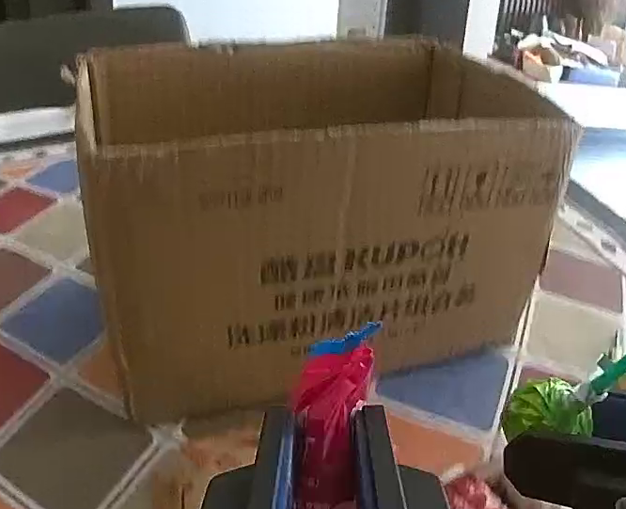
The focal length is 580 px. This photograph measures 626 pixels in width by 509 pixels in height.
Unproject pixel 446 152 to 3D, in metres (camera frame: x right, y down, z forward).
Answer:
(0.056, -0.043, 0.238)

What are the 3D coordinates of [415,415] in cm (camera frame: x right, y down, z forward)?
(5.4, 8.3, 29.0)

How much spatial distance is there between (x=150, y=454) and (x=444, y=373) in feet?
0.54

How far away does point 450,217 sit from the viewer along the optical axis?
0.848 feet

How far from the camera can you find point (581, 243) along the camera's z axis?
44.7 centimetres

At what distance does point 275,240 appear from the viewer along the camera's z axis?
0.23 meters

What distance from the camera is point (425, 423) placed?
0.28 metres

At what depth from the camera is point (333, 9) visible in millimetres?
1453

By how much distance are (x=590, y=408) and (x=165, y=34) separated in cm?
71.1

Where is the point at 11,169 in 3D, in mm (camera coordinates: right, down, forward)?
(-295, -85, 510)

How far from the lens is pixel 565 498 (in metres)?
0.12

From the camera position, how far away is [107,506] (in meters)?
0.23

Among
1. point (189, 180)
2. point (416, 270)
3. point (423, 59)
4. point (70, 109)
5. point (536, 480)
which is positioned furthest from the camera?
point (70, 109)

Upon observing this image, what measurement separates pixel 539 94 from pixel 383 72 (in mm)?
114

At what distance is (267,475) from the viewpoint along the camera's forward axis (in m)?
0.10

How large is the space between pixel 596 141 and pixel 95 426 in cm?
284.8

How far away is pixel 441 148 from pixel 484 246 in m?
0.07

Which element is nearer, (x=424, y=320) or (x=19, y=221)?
(x=424, y=320)

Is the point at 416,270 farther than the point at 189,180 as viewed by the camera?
Yes

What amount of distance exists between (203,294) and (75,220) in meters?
0.24

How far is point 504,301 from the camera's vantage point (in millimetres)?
309

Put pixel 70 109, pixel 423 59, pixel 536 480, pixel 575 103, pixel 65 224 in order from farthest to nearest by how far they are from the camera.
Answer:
pixel 575 103
pixel 70 109
pixel 65 224
pixel 423 59
pixel 536 480

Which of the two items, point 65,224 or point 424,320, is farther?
point 65,224
